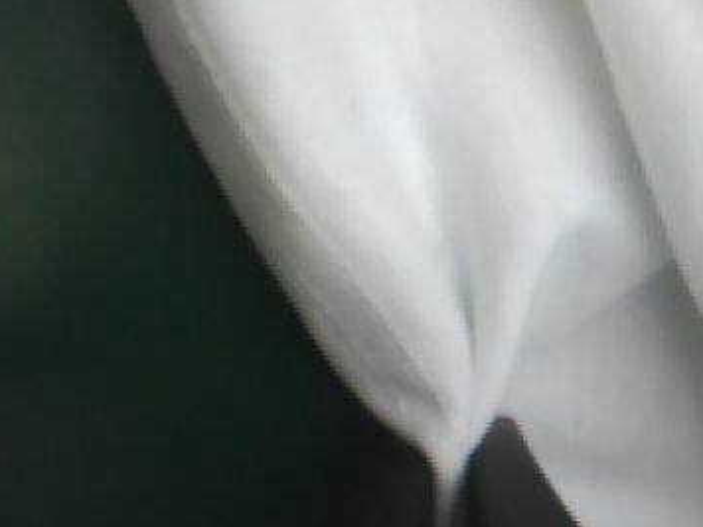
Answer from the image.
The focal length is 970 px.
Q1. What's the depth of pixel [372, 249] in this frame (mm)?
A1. 112 millimetres

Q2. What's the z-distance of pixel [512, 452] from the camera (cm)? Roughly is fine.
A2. 10 centimetres

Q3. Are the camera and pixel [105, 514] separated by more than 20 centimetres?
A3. nope

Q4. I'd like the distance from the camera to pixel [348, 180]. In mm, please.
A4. 112 millimetres

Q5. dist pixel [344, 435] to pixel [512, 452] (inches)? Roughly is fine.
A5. 1 inch

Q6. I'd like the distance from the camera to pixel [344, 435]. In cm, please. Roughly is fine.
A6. 13 centimetres

